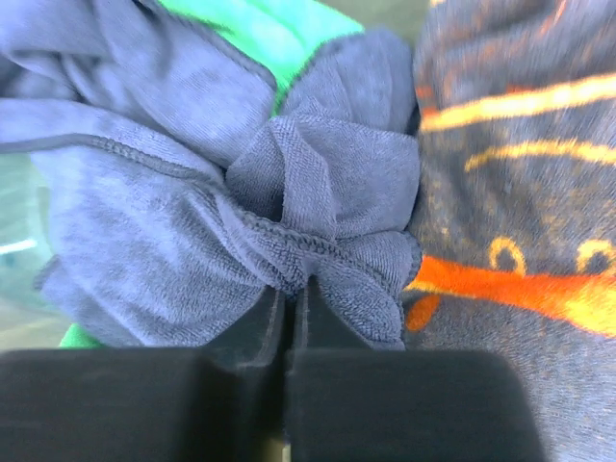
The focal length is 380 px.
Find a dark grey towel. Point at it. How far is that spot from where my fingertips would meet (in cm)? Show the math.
Where the fingertips would meet: at (295, 283), depth ≈ 14.9 cm
Dark grey towel: at (193, 202), depth ≈ 14.8 cm
Forward = object depth - fingertip depth = 14.8 - 14.9 = -0.1 cm
Right of the fingertips ≈ -4.0 cm
Down from the fingertips ≈ -3.2 cm
Total distance = √(forward² + right² + down²) = √((-0.1)² + (-4.0)² + (-3.2)²) = 5.1 cm
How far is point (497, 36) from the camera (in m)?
0.136
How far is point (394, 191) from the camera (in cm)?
15.5
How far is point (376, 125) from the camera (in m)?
0.159
